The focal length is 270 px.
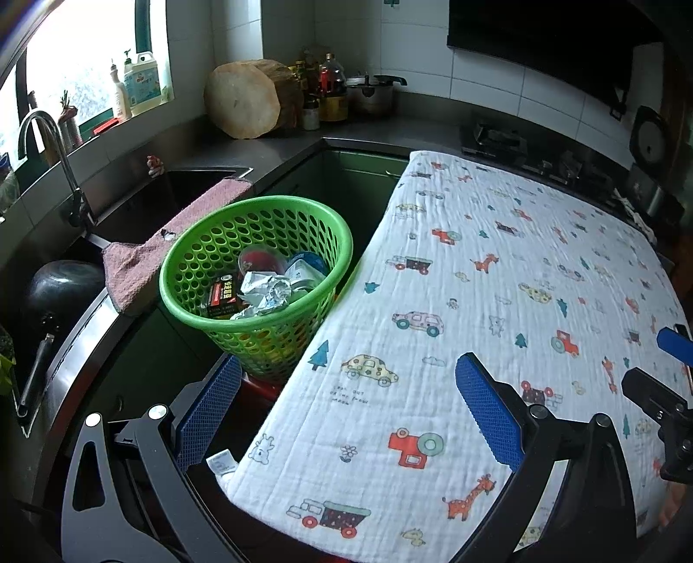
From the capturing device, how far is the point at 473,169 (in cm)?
57.1

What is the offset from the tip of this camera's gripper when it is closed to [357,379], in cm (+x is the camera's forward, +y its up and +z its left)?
(9.5, -5.3, -0.8)

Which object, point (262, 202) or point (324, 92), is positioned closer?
point (262, 202)

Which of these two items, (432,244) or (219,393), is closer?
(219,393)

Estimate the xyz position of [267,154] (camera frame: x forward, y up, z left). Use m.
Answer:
(0.671, 0.352, 0.228)

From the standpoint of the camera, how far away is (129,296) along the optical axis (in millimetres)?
305

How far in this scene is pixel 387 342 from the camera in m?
0.252

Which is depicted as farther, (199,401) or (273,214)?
(273,214)

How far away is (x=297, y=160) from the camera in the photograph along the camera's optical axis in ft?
2.226

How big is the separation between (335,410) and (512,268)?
11.54 inches

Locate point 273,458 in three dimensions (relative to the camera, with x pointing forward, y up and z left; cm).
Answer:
(17.4, -14.3, 6.1)

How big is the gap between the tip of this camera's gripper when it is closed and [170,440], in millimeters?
92

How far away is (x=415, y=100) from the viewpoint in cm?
99.8

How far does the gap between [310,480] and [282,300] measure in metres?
0.173

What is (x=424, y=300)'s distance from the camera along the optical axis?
288 millimetres

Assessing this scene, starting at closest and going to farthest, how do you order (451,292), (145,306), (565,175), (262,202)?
1. (451,292)
2. (145,306)
3. (262,202)
4. (565,175)

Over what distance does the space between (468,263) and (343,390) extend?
230 millimetres

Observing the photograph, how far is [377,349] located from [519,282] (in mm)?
218

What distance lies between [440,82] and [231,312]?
122.8 centimetres

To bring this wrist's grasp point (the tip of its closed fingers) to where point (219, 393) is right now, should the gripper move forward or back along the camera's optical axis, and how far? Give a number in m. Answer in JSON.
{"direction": "back", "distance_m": 0.045}

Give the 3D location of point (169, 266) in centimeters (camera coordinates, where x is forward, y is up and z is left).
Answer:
(31.6, 1.9, 25.3)

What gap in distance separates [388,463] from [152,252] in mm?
466

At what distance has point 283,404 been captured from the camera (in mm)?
208

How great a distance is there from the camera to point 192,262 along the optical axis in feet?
1.224

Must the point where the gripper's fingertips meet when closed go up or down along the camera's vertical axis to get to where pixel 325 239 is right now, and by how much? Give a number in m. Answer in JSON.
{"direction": "up", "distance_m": 0.099}

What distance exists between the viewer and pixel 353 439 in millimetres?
187

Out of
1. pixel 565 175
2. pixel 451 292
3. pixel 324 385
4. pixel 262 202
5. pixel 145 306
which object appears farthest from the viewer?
pixel 565 175
